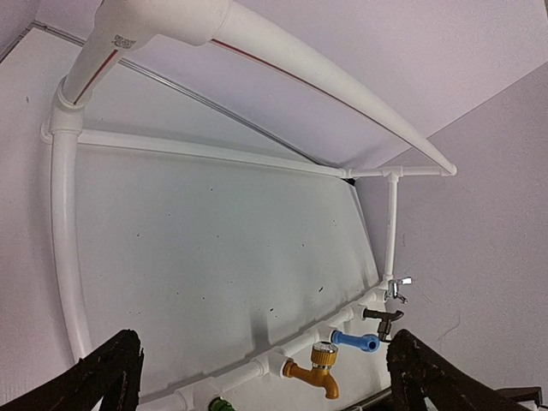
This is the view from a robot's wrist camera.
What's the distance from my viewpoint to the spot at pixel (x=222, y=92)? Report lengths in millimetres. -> Depth: 692 millimeters.
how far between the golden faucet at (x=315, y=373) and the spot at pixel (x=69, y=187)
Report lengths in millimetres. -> About 393 millimeters apart.
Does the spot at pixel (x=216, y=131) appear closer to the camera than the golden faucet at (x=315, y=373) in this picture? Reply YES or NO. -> NO.
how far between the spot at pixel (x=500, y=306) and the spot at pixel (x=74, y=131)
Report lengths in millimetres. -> 962 millimeters or so.
